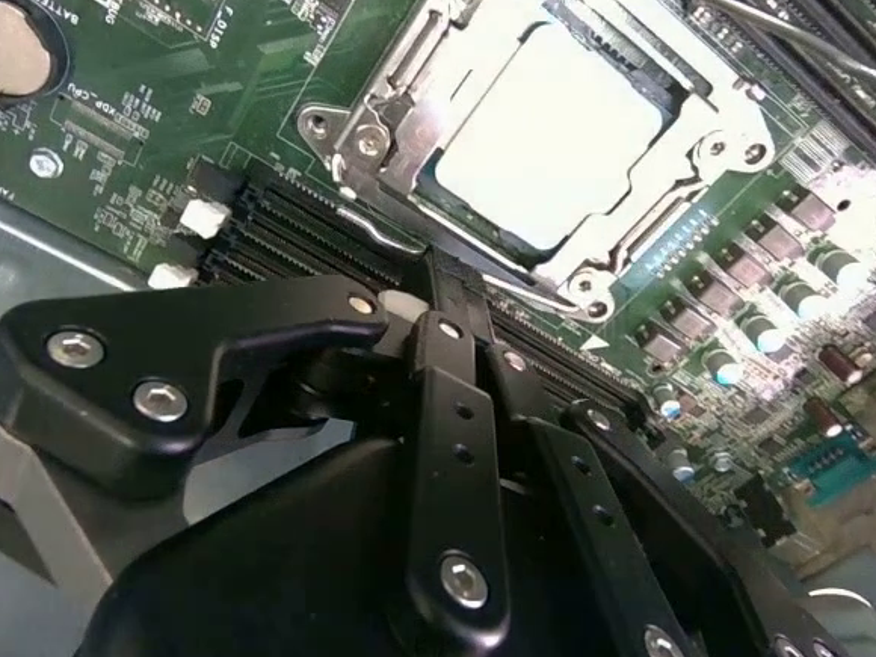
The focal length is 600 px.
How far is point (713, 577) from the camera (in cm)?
9.2
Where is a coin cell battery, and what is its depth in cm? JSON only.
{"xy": [11, 44], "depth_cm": 13.1}
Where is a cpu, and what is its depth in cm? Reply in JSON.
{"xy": [547, 141], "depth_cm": 14.2}
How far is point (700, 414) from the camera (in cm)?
20.1
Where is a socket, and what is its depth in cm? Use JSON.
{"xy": [370, 129], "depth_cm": 14.2}
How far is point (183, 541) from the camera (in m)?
0.06
